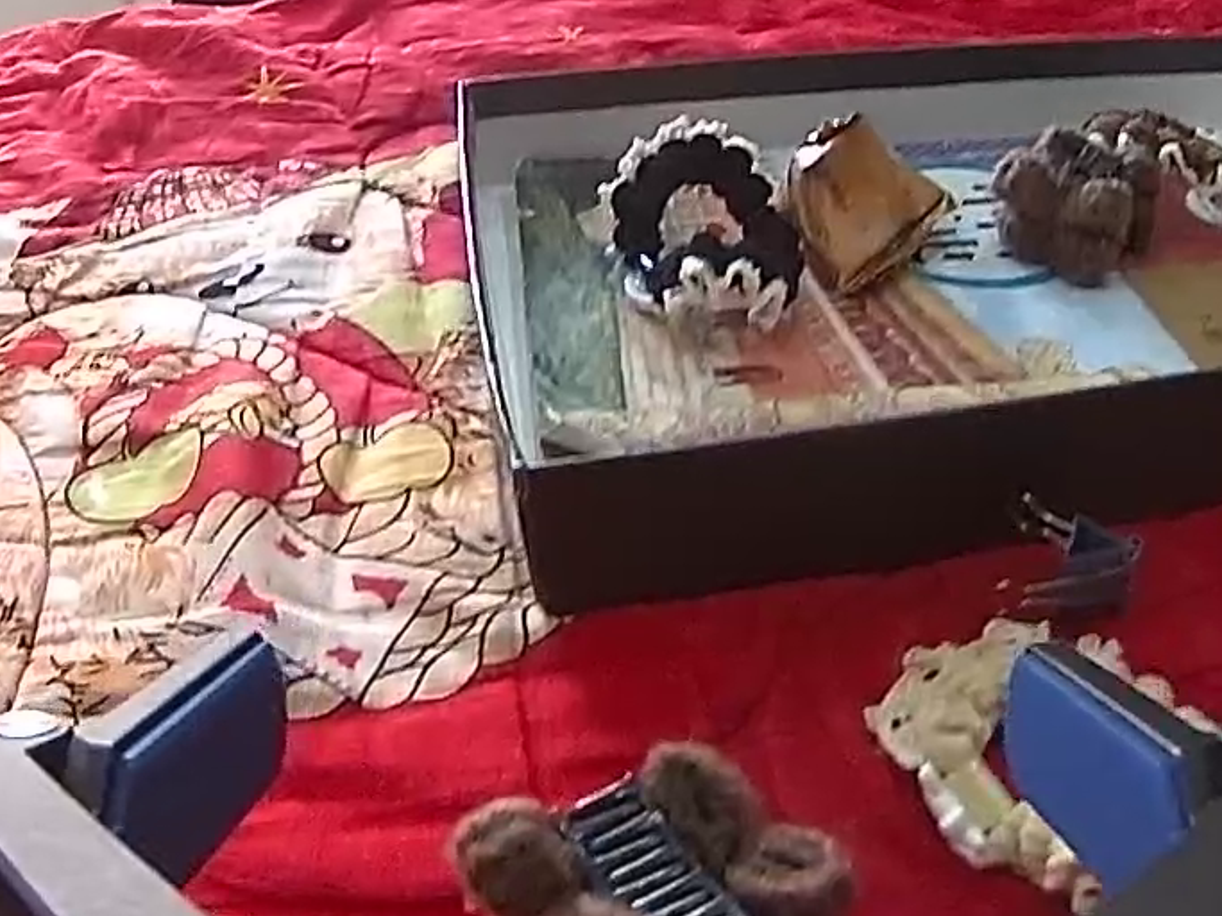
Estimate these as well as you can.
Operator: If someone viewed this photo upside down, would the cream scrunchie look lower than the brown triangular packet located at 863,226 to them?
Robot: no
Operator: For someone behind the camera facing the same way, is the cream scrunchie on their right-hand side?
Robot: yes
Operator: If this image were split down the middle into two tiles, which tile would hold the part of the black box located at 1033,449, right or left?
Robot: right
